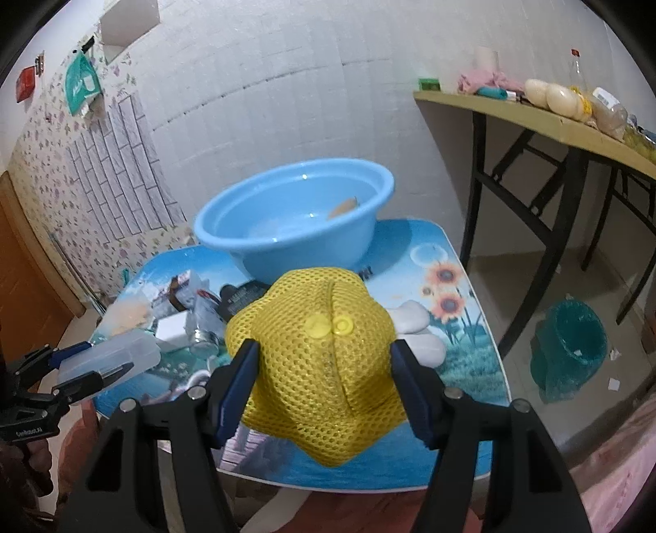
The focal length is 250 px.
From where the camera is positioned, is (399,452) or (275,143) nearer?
(399,452)

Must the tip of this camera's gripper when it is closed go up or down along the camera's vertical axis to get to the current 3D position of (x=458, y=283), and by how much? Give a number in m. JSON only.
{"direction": "up", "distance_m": 0.028}

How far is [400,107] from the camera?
0.601 m

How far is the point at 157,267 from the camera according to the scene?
16.87 inches

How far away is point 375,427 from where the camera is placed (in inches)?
3.92

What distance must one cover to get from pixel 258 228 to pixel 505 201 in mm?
566

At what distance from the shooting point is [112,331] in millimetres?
300

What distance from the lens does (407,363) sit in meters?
0.094

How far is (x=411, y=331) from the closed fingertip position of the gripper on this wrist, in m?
0.053

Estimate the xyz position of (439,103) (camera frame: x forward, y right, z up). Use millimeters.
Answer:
(574, 347, 525)

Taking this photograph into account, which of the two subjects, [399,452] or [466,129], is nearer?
[399,452]

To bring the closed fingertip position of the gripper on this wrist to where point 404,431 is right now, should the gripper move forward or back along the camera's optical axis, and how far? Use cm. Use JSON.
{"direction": "forward", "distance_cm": 2.4}

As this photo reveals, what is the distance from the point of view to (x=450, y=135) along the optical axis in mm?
637

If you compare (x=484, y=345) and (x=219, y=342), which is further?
(x=219, y=342)

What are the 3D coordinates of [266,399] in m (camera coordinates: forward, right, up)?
(0.108, -0.028, -0.059)

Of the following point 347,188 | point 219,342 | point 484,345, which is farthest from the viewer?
point 347,188

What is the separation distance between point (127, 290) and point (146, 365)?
320mm

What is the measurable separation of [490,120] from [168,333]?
0.941 meters

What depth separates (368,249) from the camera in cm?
33.5

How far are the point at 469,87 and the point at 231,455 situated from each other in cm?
77.8

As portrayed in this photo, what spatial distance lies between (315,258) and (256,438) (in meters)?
0.176

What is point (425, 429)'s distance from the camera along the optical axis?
6.4 centimetres

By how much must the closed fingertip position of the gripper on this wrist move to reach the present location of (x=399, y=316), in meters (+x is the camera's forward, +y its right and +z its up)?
(0.016, 0.043, 0.013)

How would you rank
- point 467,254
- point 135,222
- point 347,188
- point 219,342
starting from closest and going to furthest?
point 219,342
point 347,188
point 467,254
point 135,222

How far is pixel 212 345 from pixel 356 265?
193 millimetres

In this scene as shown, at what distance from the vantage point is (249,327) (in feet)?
0.441

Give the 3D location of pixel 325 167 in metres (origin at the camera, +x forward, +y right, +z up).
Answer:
(0.383, 0.001, 0.178)
